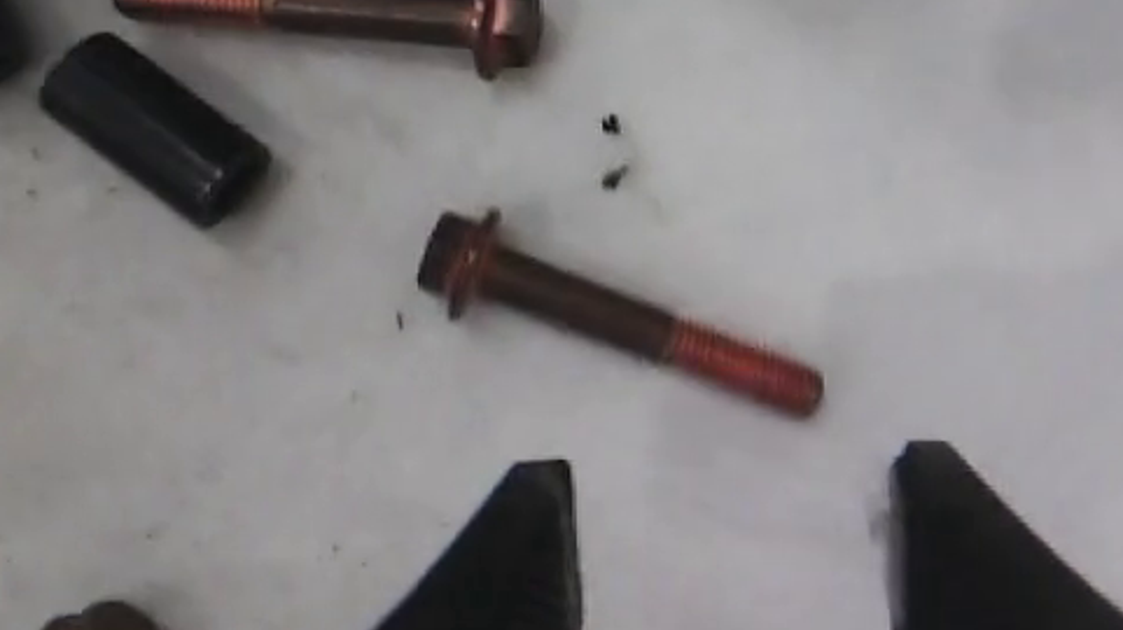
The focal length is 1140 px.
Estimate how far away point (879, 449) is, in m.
0.196
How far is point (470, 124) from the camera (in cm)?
20.0
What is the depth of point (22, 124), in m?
0.198
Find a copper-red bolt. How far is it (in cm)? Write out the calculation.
Pixel: (470, 264)
Edges: (425, 251), (768, 350)
Span in the image = sqrt((768 - 425)**2 + (350 - 251)**2) = 357 px
Physical span ~ 5.9 cm
Depth = focal length * physical span / span in the image = 1140 * 5.9 / 357 = 18.8 cm
